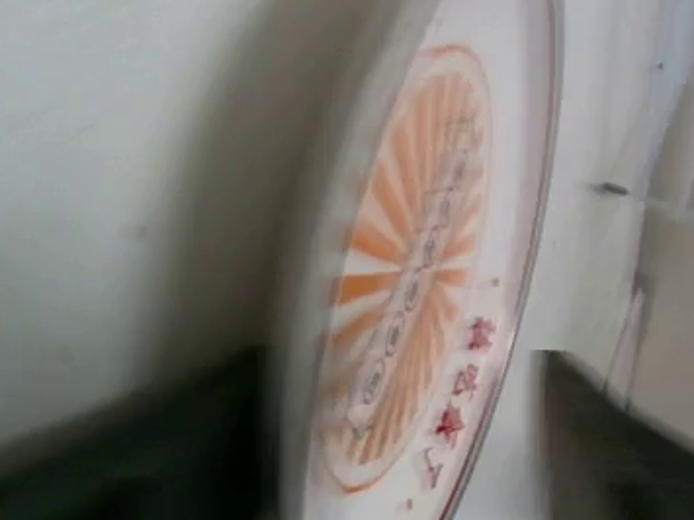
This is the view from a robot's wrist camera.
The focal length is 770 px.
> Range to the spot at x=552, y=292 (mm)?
415mm
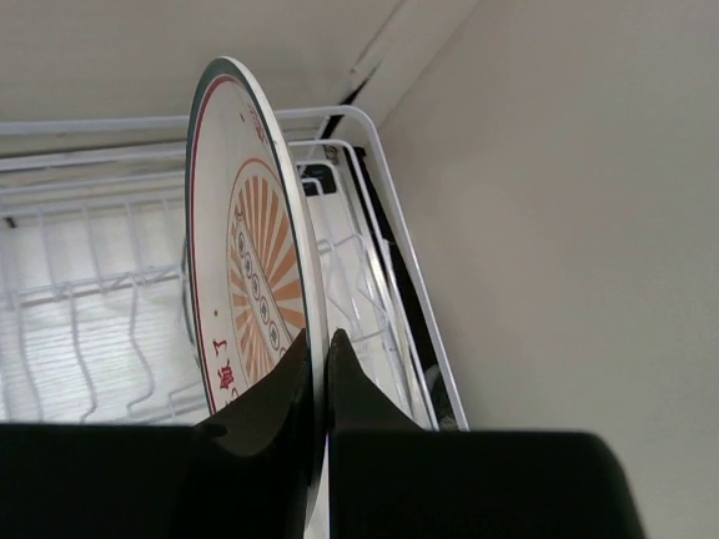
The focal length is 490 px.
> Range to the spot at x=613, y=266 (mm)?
333mm
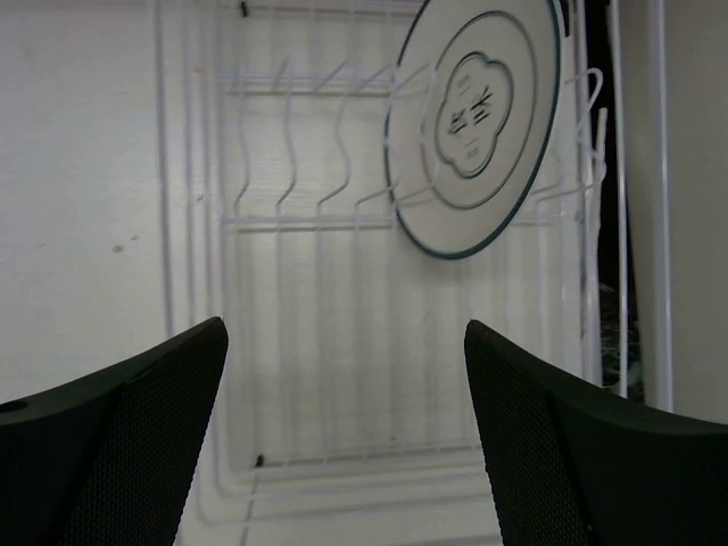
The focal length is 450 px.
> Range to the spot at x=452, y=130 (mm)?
289mm
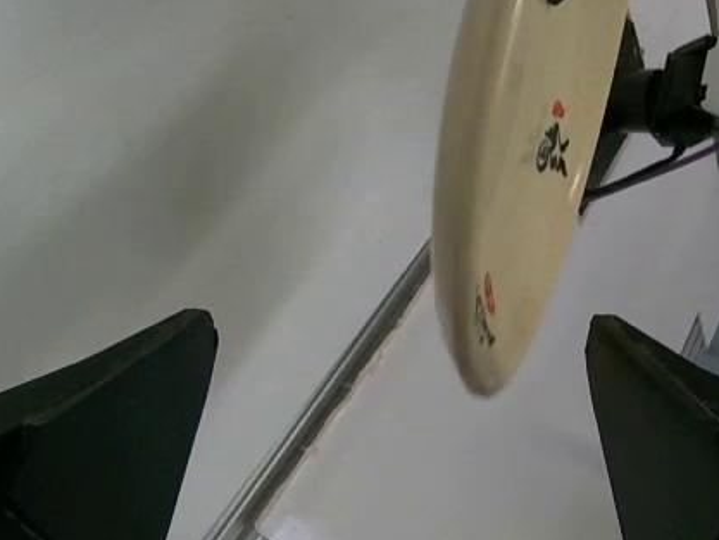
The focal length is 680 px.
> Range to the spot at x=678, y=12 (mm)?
774mm
